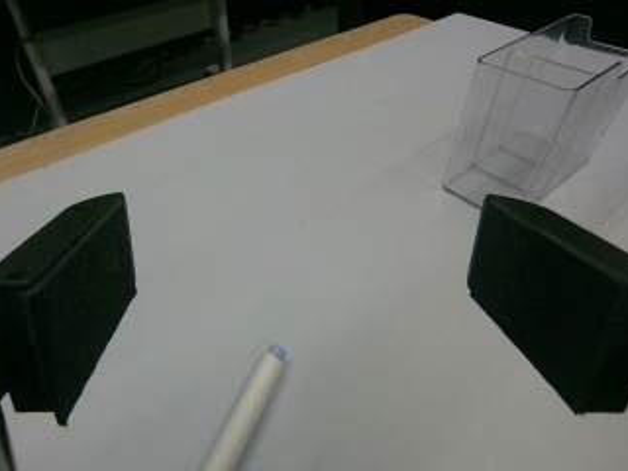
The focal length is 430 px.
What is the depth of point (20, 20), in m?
1.391
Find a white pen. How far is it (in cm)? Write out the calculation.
Pixel: (246, 411)
Edge pixels: (234, 404), (264, 419)
Span in pixels = sqrt((264 - 234)^2 + (419 - 404)^2) = 34 px
True span: about 1.7 cm
Distance from the camera = focal length * true span / span in pixels = 430 * 1.7 / 34 = 21.5 cm
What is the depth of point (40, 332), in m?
0.067
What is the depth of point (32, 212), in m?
0.342
